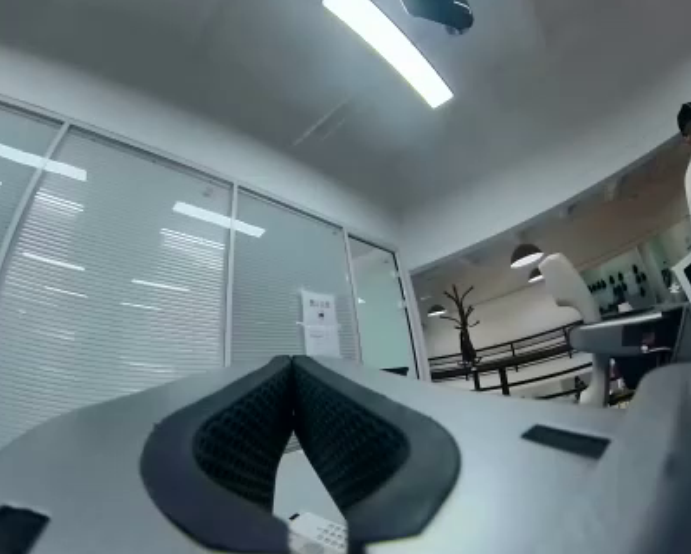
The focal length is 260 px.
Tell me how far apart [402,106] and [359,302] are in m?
1.98

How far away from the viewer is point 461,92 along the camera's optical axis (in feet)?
7.56

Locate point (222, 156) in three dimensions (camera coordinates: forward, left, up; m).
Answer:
(1.467, 0.798, 0.789)

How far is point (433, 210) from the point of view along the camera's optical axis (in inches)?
115.15

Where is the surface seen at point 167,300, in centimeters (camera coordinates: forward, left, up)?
(103.5, 80.6, -13.6)

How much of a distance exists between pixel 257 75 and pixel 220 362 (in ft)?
7.40

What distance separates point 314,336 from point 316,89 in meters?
2.13

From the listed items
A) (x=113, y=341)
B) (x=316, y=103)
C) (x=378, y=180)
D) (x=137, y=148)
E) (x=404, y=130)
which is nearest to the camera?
(x=113, y=341)

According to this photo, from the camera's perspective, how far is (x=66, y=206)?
719mm

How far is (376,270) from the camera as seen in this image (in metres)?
2.61

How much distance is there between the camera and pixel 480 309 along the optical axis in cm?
659.7

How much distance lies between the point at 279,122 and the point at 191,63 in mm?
925

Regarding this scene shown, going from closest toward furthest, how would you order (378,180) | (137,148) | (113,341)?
(113,341), (137,148), (378,180)

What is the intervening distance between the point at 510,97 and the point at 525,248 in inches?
78.52

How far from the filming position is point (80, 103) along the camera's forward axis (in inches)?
29.61

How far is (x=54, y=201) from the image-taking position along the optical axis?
67.3cm

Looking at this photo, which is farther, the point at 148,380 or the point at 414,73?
the point at 414,73

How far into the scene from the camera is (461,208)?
2.72 m

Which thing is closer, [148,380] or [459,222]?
[148,380]

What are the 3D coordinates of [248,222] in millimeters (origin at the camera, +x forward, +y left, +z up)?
(1518, 599, 333)

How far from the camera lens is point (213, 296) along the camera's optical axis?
1229 millimetres

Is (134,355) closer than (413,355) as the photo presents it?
Yes

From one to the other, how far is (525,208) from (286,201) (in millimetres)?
2204
